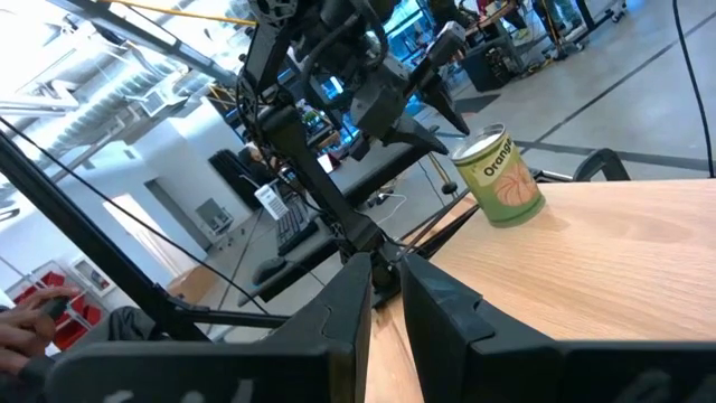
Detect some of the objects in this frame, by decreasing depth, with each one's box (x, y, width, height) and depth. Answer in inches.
black keyboard: [276, 197, 42, 59]; 48.8 in
black computer mouse: [253, 256, 33, 29]; 42.4 in
green orange can: [451, 124, 94, 103]; 16.0 in

